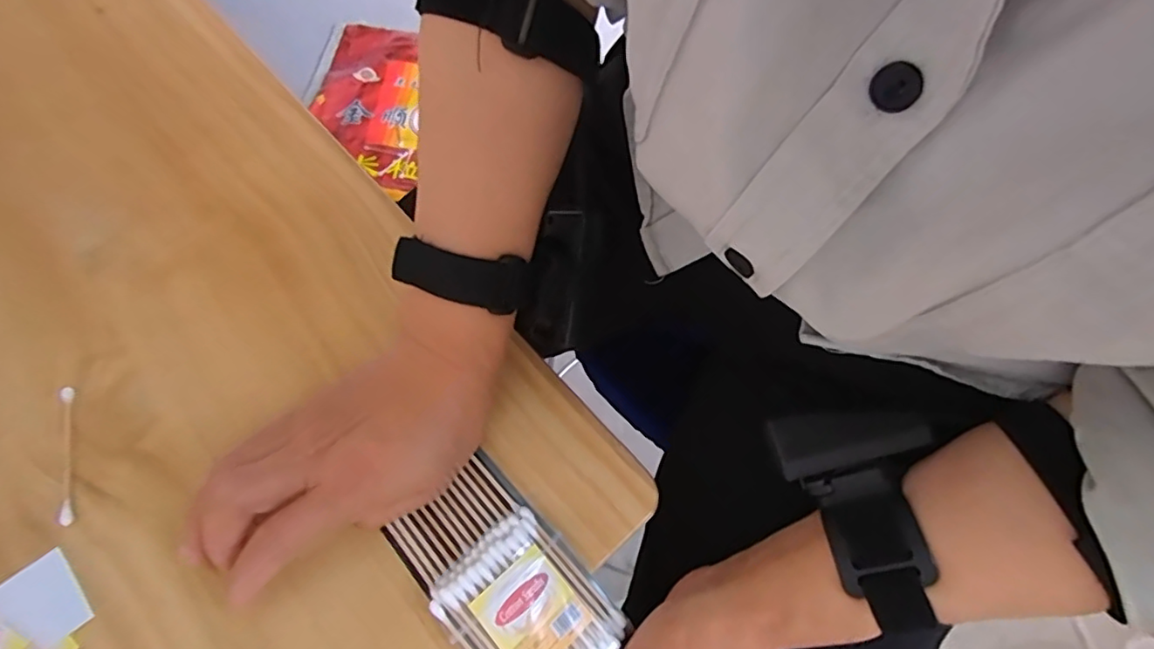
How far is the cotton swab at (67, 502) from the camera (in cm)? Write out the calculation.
Endpoints: (67, 386), (65, 526)
Real size ≈ 6.9 cm
Apparent size = √((67 - 65)² + (526 - 386)²) = 140 px
Focal length ≈ 580 px
Distance from the camera = focal length × real size / apparent size = 580 × 6.9 / 140 = 28.6 cm
